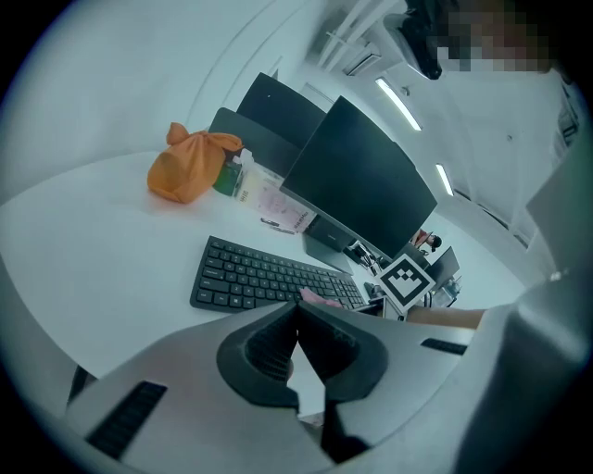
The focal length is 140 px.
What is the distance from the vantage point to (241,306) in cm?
17.6

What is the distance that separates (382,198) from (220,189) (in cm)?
53.3

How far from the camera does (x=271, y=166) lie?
1.549 feet

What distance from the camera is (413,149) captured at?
7.962ft

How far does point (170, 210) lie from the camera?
0.784ft

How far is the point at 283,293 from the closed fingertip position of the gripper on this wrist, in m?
0.141

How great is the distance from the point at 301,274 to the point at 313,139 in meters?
0.346

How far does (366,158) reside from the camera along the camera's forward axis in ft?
1.154

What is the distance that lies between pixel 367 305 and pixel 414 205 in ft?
1.545

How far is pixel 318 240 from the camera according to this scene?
553mm

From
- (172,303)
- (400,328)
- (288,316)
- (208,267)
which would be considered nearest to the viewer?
(400,328)

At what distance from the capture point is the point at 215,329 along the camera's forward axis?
0.205 feet

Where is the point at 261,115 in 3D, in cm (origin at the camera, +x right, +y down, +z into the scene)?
(-13.7, -48.8, 45.3)

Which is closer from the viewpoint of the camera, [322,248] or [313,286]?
[313,286]

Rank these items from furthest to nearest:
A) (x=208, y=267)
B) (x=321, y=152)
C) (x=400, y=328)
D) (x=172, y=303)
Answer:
(x=321, y=152), (x=208, y=267), (x=172, y=303), (x=400, y=328)

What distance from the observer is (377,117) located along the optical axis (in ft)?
6.917

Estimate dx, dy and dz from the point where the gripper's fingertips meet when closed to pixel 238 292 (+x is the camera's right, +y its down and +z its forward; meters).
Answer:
(-0.092, 0.029, 0.079)

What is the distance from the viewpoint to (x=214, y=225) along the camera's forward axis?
0.966ft

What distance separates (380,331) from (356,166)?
1.366ft

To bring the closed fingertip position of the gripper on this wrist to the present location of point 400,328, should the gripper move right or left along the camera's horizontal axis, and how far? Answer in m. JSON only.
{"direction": "right", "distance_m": 0.049}

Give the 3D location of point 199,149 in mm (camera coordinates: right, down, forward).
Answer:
(-224, -202, 259)

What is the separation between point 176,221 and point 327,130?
0.420m

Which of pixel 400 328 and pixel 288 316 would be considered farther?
pixel 288 316

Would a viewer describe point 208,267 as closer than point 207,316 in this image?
No

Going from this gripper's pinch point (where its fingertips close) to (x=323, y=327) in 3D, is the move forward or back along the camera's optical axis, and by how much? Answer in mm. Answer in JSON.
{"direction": "back", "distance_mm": 34}

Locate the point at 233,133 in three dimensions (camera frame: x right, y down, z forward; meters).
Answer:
(-0.213, -0.348, 0.391)

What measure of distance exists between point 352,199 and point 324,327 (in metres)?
0.407
